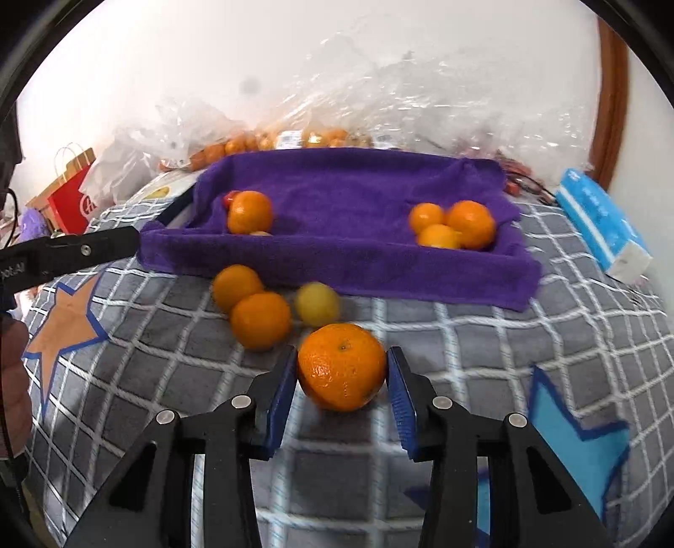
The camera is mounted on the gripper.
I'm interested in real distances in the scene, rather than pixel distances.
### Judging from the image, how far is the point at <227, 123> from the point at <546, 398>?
About 545 millimetres

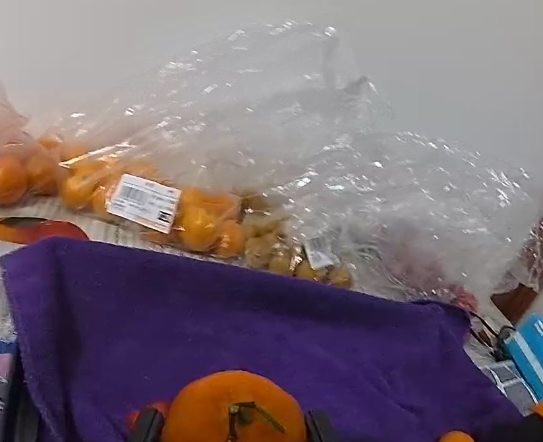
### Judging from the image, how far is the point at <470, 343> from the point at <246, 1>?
About 428 millimetres

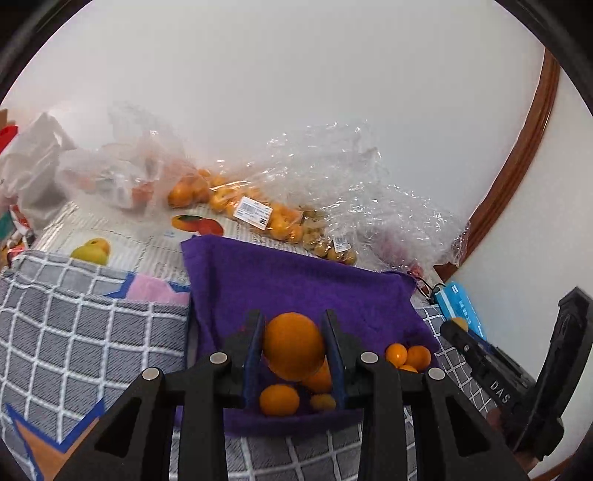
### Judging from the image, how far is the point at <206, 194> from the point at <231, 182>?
About 47 millimetres

